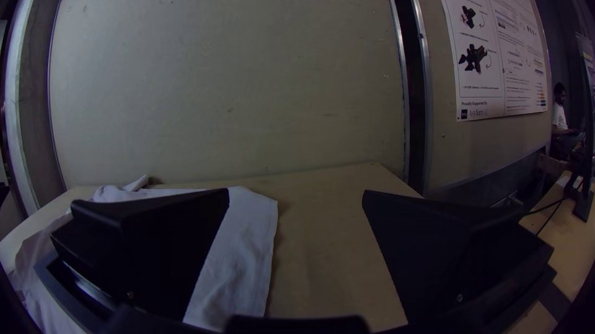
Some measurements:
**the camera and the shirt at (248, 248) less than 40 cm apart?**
Yep.

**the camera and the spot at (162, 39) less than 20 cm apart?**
Nope.

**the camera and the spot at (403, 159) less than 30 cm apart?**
Nope.

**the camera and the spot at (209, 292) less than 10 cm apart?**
Nope.

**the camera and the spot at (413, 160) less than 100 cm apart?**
Yep.

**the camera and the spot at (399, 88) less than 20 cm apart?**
Nope.

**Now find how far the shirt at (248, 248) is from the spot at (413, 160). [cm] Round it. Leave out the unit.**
55

